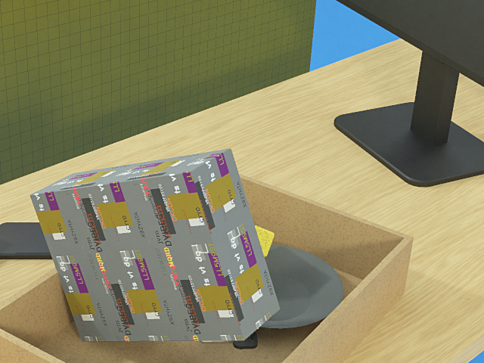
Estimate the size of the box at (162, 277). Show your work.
Physical size ≈ 16.9 cm
Edges: (128, 165), (181, 340)
Apparent size = √((181 − 128)² + (340 − 165)²) = 183 px
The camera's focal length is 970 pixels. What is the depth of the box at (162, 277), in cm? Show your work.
Distance = focal length × physical size ÷ apparent size = 970 × 16.9 ÷ 183 = 89.6 cm
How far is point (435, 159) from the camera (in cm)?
133.4
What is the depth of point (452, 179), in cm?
129.7
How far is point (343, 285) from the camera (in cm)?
107.2
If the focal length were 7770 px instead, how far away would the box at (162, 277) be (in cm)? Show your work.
Distance = focal length × physical size ÷ apparent size = 7770 × 16.9 ÷ 183 = 717.6 cm
